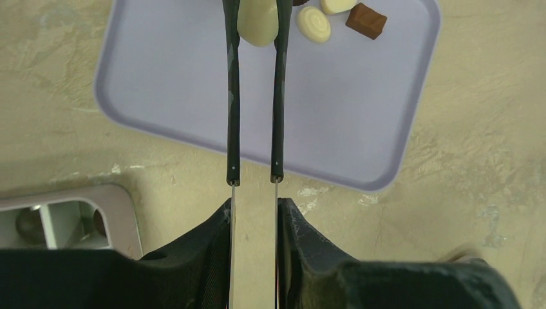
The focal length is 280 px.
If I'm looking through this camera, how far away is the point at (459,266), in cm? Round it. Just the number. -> 3
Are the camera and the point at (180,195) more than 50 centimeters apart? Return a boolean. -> False
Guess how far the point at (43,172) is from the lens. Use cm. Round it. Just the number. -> 25
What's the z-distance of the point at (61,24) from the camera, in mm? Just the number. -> 243
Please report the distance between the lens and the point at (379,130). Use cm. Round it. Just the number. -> 30
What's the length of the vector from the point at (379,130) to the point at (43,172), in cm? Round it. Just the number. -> 33
